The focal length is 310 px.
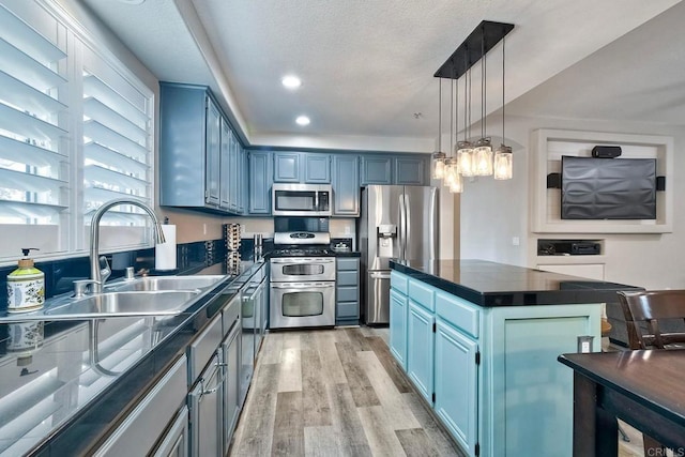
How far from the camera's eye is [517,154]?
3828 mm

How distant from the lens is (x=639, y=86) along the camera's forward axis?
2.99 metres

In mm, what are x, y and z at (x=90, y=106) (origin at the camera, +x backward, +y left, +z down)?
(-1484, 1213, -587)

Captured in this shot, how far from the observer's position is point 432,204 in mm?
3965

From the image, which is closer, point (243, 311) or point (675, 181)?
point (243, 311)

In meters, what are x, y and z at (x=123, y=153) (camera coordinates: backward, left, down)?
(-1.79, 1.27, -0.43)

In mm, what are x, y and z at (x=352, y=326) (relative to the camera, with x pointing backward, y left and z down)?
(-3889, -128, 1241)

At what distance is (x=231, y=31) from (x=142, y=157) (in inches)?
38.4

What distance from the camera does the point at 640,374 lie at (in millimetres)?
816

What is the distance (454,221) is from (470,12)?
3.29 metres

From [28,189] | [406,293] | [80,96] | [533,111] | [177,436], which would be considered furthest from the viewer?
[533,111]

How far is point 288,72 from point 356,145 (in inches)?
70.1

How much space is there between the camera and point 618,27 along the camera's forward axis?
1.78m

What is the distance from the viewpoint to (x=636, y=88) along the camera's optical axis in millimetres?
3037

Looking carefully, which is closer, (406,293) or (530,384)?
(530,384)

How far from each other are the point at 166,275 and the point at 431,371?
5.56 ft

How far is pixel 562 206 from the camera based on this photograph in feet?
12.5

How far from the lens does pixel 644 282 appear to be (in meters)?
4.09

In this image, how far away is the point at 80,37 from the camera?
141 cm

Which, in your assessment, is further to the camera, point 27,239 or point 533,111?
point 533,111

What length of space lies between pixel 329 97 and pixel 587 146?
348 centimetres

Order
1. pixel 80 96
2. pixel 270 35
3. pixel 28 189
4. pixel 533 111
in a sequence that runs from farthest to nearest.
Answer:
pixel 533 111
pixel 270 35
pixel 80 96
pixel 28 189

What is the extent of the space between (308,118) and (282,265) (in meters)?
1.72
